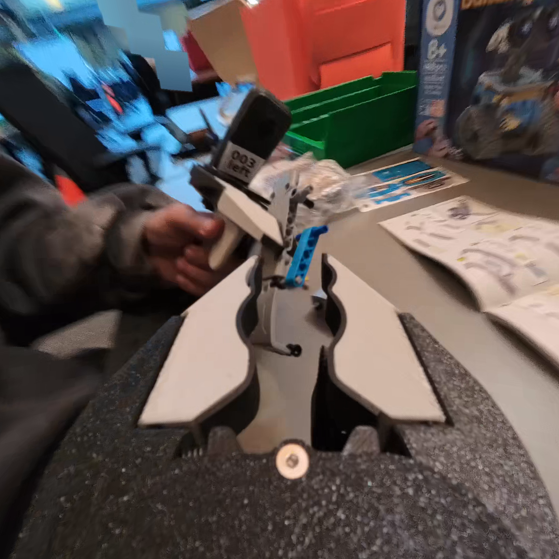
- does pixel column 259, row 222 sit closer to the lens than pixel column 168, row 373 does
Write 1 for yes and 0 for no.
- 0
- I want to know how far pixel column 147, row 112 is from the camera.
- 403.4 centimetres.
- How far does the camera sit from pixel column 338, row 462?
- 5.0 centimetres.
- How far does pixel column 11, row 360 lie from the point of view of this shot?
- 25.4 centimetres.
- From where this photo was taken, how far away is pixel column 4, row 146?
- 302.1 centimetres.
